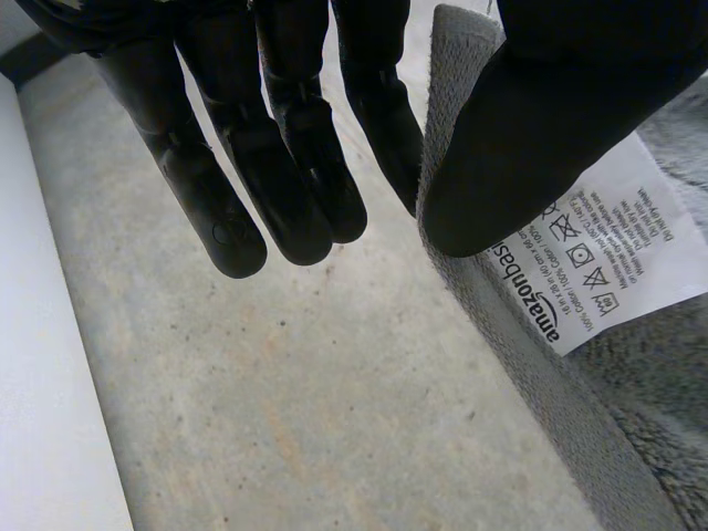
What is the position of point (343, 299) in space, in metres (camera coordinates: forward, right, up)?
(0.627, -0.017, -0.043)

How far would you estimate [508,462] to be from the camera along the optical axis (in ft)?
1.601

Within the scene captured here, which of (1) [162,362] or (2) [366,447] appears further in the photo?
(1) [162,362]

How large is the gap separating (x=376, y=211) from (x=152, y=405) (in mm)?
440

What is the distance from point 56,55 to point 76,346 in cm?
83.4

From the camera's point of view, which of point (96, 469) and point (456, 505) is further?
point (96, 469)

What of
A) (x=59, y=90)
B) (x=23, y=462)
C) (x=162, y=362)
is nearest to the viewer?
(x=23, y=462)

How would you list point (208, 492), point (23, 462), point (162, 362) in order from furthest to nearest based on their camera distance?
point (162, 362)
point (208, 492)
point (23, 462)

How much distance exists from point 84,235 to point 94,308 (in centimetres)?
16.6

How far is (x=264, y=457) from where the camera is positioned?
0.556 metres

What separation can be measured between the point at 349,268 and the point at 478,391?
249 millimetres

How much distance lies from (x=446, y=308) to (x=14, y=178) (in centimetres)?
83.9

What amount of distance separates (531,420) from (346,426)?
22.2 cm

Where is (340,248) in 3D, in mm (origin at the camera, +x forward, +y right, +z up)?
(666, -23, 32)

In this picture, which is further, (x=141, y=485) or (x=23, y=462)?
(x=141, y=485)

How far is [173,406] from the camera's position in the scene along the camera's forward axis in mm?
618

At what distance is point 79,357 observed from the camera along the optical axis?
2.201ft

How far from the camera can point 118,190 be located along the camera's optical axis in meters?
0.839

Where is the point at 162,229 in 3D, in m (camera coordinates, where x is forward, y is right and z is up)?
(0.770, -0.343, 0.071)

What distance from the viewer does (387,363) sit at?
1.874 feet

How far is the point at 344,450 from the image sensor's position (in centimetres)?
53.6

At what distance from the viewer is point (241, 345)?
63.4cm

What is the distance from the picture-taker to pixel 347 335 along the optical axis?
0.601 m
